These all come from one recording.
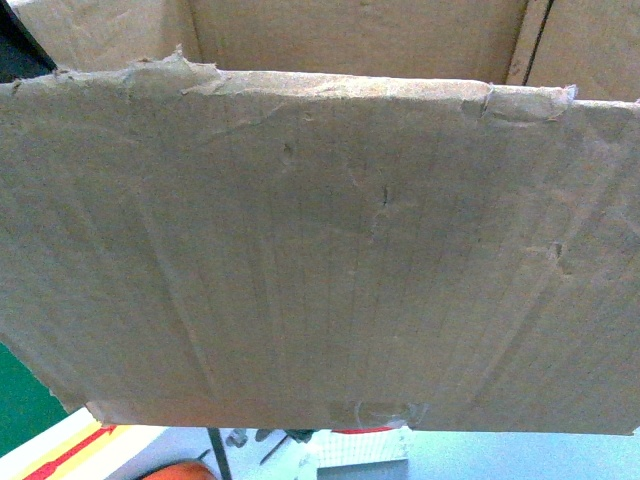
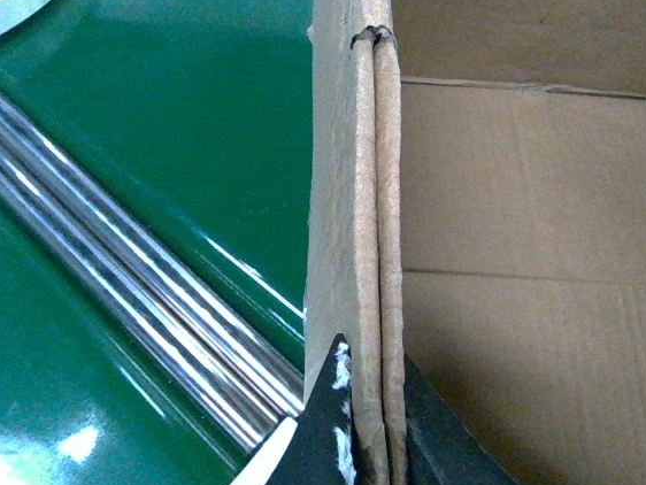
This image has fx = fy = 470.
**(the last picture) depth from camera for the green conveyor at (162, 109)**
17.9 inches

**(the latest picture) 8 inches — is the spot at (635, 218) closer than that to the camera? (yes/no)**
no

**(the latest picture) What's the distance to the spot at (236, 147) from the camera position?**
17.0 inches

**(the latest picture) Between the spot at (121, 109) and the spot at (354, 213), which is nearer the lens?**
the spot at (354, 213)

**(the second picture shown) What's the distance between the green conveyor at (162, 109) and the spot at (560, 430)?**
16.5 inches

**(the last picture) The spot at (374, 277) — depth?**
3.1 inches

